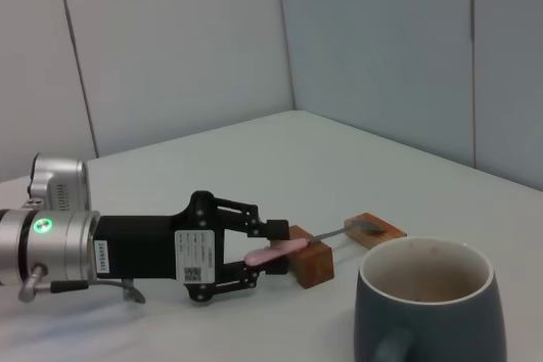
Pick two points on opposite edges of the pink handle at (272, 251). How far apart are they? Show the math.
True size ≈ 5.8 cm
Opposite edges: (244, 262), (307, 240)
Apparent size = √((307 - 244)² + (262 - 240)²) = 67 px
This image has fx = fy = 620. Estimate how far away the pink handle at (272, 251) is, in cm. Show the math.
Depth = focal length × true size / apparent size = 620 × 5.8 / 67 = 53.7 cm
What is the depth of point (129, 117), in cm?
95.4
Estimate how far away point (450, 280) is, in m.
0.39
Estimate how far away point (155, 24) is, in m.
0.94
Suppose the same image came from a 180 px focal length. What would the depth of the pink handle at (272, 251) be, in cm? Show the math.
Depth = focal length × true size / apparent size = 180 × 5.8 / 67 = 15.6 cm
